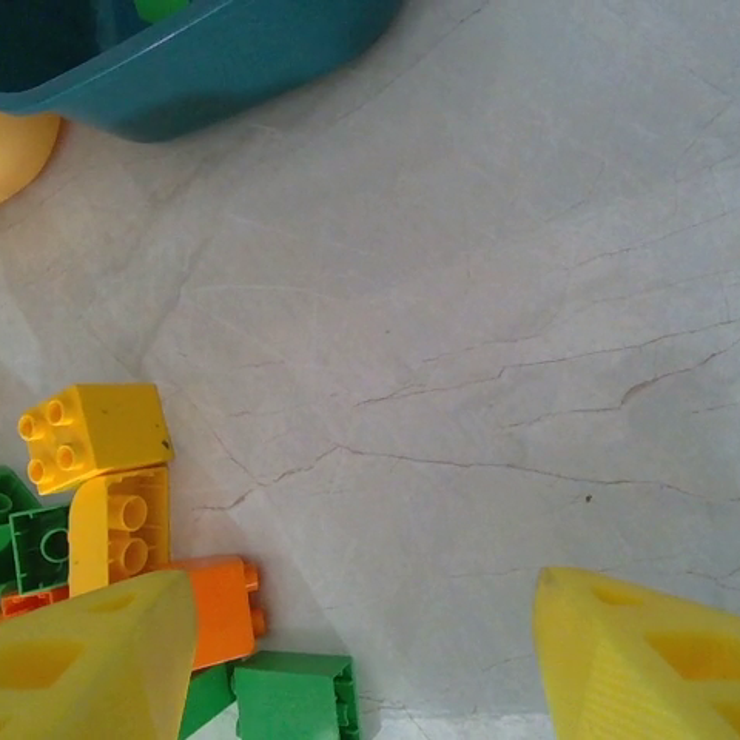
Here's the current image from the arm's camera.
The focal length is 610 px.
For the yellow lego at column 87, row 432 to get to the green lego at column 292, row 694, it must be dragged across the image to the right.
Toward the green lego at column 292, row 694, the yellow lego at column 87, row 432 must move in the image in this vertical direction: down.
